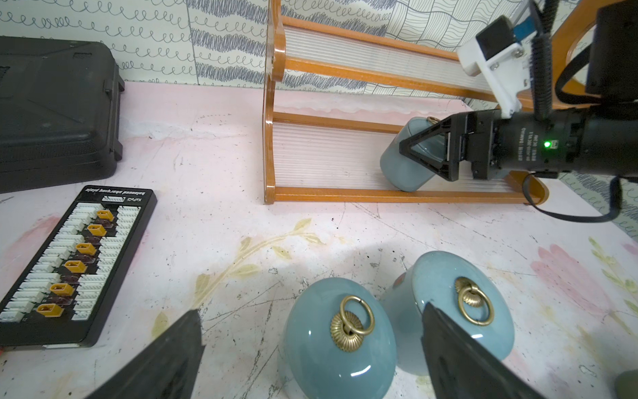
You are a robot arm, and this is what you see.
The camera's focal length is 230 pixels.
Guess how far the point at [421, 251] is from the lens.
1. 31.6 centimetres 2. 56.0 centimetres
1.
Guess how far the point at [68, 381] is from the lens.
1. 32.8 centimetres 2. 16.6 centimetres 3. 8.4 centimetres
2.
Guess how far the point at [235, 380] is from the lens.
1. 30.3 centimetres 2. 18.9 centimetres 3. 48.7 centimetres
2.
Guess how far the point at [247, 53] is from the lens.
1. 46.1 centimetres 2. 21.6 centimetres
1.
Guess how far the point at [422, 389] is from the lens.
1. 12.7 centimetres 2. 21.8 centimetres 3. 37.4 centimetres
2.
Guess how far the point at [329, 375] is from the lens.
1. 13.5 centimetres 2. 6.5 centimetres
1.
